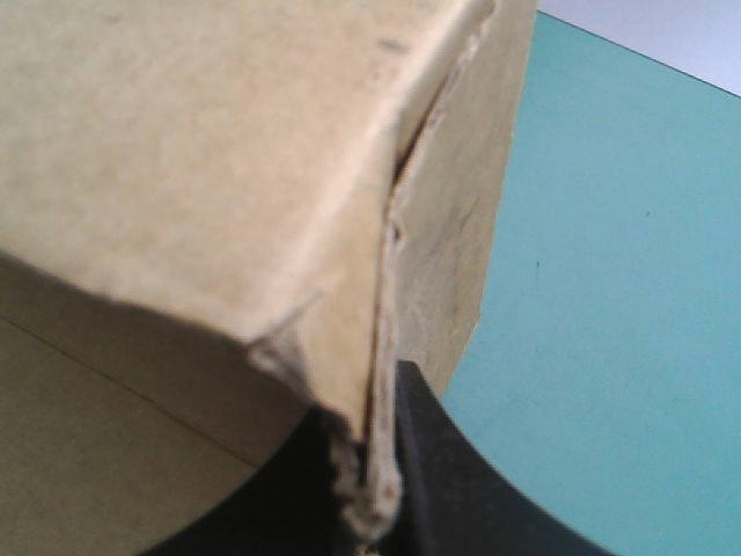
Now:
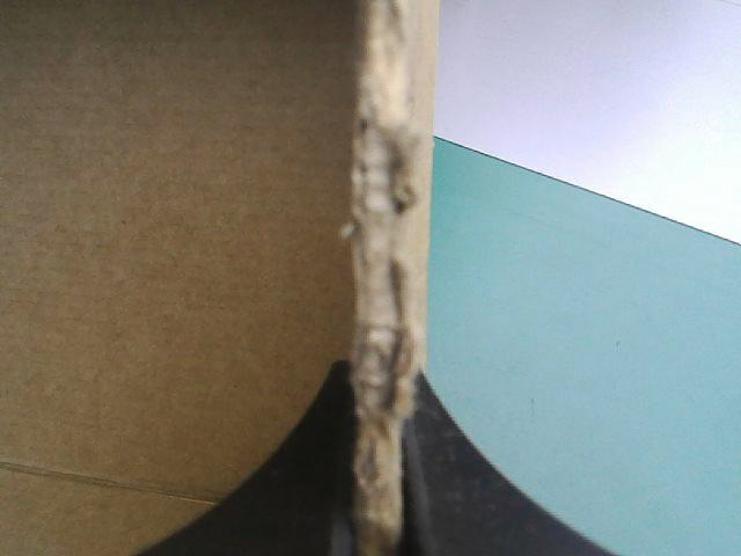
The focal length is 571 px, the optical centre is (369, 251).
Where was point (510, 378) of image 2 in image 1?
[515, 235]
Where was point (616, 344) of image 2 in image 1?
[646, 214]
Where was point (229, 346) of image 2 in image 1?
out of view
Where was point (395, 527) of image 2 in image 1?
moved
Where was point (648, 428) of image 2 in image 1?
[674, 307]
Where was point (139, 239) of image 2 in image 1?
out of view
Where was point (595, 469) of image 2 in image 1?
[605, 345]
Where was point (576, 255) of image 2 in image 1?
[610, 113]
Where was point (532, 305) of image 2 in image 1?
[551, 160]
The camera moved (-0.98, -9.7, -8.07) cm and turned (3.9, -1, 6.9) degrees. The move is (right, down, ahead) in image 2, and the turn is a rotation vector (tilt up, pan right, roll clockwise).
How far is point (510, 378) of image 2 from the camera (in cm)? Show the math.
In image 1: (515, 235)
Lens distortion: small
With the camera's turn undone = (515, 235) rotated by (-3.9, 1, -6.9) degrees = (525, 256)
Disparity in y = 256 − 378 = -122 px
Pixels from centre = 256 − 251 = 5 px
Depth = (focal length × move down − pixels from centre × move ahead) ÷ disparity = (571 × (-9.7) − 5 × (-8.07)) ÷ (-122) = (-5538.7 − (-40.35)) ÷ (-122) = -5498.35 ÷ (-122) = 45.1 cm
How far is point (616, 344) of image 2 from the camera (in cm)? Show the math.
In image 1: (646, 214)
Lens distortion: small
With the camera's turn undone = (646, 214) rotated by (-3.9, 1, -6.9) degrees = (653, 219)
Disparity in y = 219 − 344 = -125 px
Pixels from centre = 219 − 251 = -32 px
Depth = (focal length × move down − pixels from centre × move ahead) ÷ disparity = (571 × (-9.7) − (-32) × (-8.07)) ÷ (-125) = (-5538.7 − 258.24) ÷ (-125) = -5796.94 ÷ (-125) = 46.4 cm
